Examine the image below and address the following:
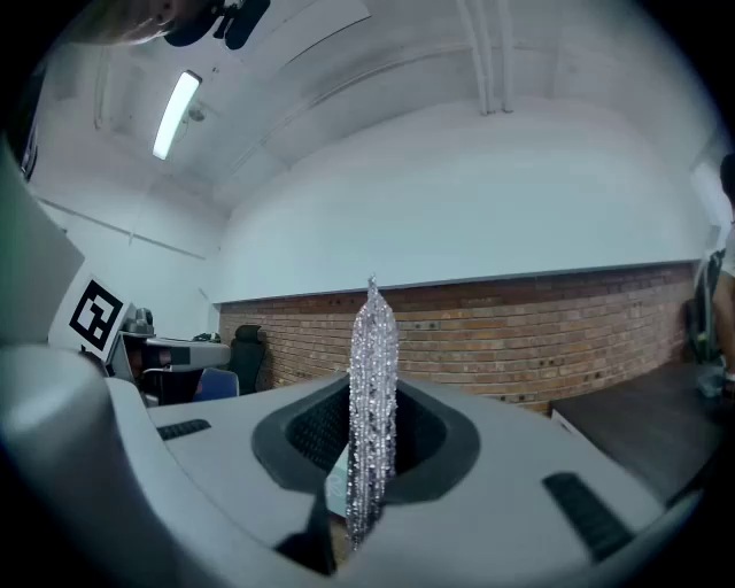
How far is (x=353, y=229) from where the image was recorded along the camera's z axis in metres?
1.147

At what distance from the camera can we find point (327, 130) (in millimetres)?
1410

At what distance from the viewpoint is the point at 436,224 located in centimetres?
89.8

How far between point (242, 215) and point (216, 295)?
50.32 inches

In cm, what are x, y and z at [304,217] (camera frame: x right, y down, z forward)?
(-57.8, -63.2, 142.0)

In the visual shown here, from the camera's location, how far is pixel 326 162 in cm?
149.9

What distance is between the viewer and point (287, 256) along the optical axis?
1.407m

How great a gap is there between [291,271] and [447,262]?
3.786 feet

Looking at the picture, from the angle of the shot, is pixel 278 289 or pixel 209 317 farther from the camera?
pixel 209 317

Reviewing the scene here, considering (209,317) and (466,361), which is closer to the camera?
(466,361)

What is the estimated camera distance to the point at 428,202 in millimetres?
944

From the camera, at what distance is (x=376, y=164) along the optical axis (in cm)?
119.8

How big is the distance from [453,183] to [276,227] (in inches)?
64.17

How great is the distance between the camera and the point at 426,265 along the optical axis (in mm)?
880

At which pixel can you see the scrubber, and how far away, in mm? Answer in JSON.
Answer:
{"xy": [373, 402], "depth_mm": 63}

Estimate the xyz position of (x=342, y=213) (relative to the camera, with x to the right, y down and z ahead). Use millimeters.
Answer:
(-206, -566, 1225)

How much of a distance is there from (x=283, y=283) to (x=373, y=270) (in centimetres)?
82.6

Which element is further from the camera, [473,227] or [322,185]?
[322,185]
